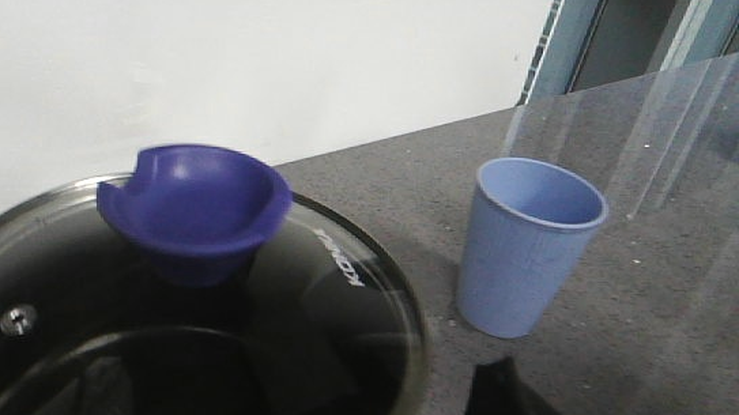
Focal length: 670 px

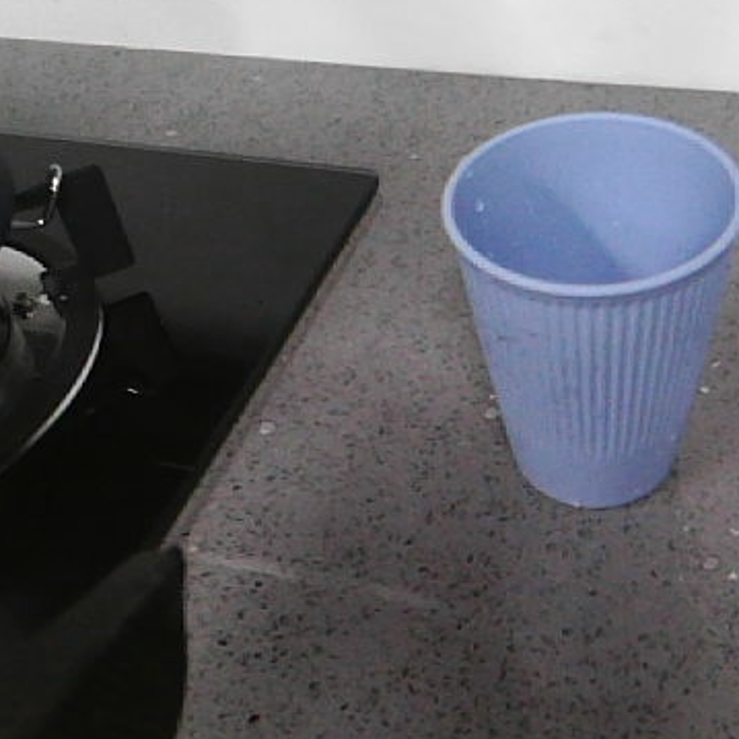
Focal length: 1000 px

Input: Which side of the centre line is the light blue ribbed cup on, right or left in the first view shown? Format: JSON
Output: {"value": "right"}
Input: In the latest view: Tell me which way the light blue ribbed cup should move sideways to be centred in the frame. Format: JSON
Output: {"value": "left"}
